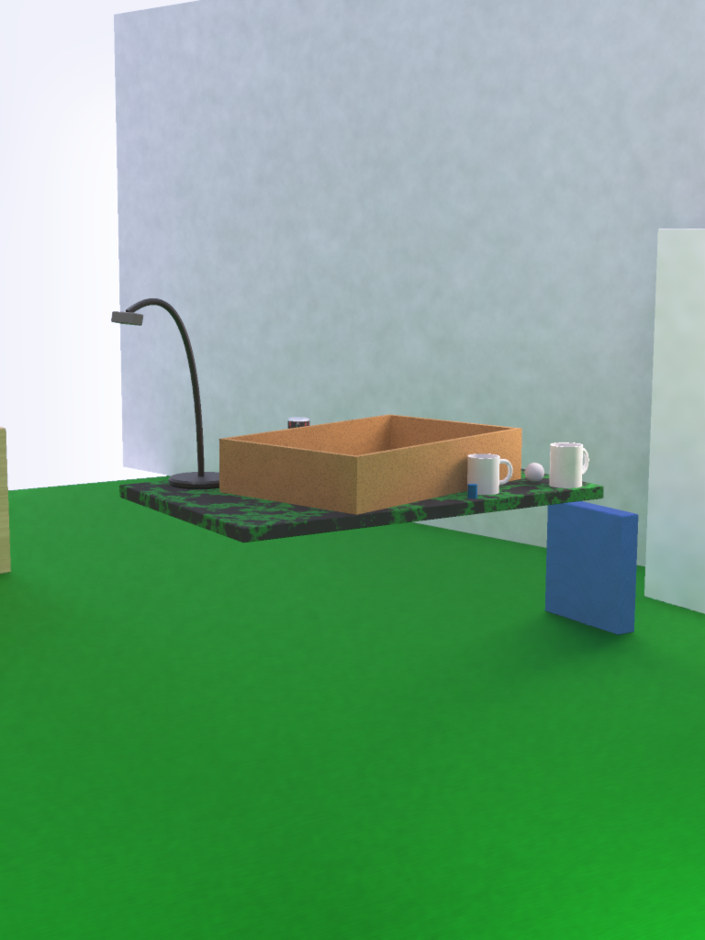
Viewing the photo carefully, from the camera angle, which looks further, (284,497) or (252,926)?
(284,497)

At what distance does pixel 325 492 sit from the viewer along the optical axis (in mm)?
3085

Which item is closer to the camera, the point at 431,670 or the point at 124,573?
the point at 431,670

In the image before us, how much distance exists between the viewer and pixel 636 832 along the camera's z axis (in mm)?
3339

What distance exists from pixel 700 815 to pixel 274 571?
271.7 cm

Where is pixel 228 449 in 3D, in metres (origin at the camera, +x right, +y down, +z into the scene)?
(-0.274, -0.046, 3.258)

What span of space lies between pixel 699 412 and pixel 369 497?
2.445 meters

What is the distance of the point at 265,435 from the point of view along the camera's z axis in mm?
3366

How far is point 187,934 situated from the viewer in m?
2.844

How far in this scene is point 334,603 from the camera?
17.638 feet

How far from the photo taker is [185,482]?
130.82 inches

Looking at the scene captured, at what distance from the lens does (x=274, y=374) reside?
7.454 m

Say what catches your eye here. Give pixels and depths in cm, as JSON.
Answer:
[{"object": "ball", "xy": [534, 472], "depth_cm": 341.5}]

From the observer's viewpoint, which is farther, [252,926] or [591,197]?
[591,197]

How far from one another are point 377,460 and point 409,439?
0.614 m

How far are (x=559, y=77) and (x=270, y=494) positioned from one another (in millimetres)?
3443

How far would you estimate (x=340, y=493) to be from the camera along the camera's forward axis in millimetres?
3058

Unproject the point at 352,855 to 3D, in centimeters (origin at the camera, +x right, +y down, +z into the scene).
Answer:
(0.1, 83.6, 320.8)
